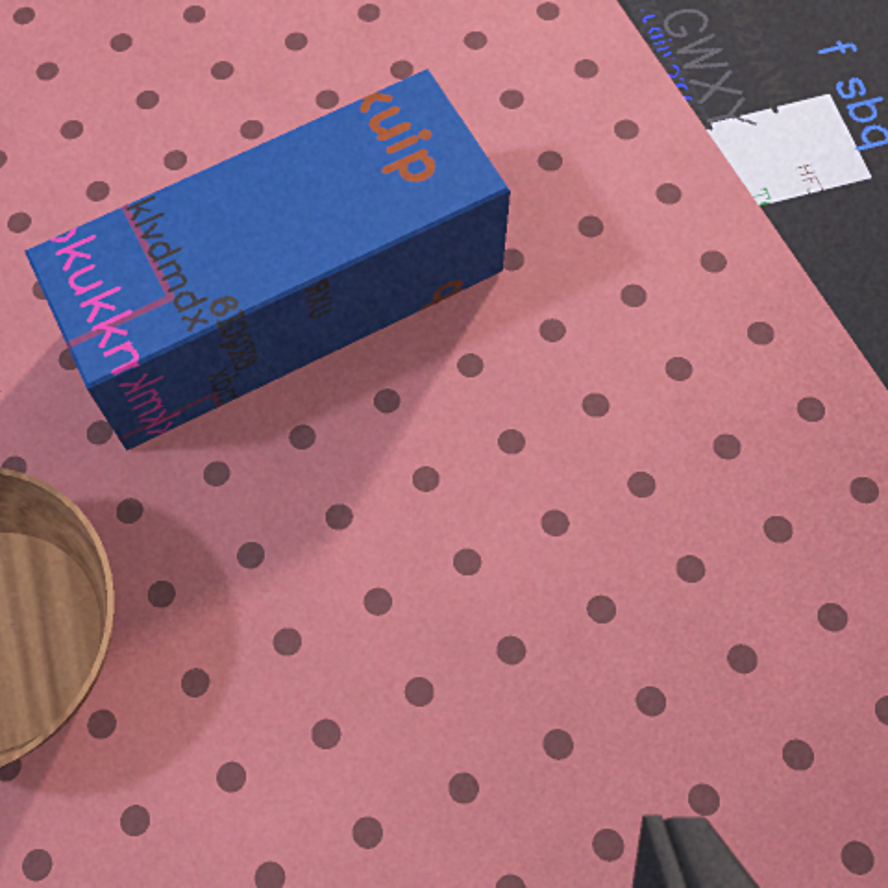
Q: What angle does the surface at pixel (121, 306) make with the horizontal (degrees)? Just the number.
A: 0
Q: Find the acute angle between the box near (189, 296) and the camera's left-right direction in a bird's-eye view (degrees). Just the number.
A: 28
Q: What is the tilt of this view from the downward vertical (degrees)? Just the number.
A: 22
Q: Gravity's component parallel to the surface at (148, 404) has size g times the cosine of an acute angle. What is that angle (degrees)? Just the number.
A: 0
